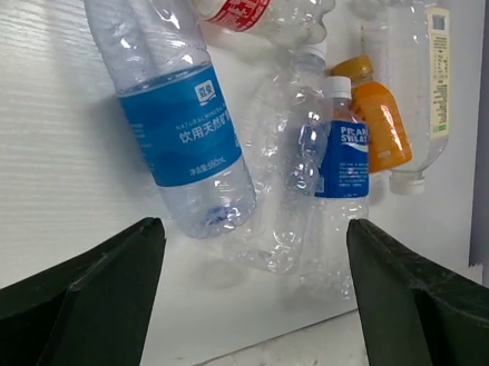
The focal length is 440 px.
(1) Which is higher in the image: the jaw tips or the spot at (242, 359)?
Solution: The jaw tips
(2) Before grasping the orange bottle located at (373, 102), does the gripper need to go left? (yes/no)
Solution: No
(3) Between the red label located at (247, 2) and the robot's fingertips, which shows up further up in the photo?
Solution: The red label located at (247, 2)
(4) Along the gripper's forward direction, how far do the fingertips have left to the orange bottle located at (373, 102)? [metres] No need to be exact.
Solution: ~0.25 m
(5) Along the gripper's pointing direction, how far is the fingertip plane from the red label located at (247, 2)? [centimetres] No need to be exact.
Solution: ~20 cm
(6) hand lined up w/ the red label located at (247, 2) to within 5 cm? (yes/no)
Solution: Yes
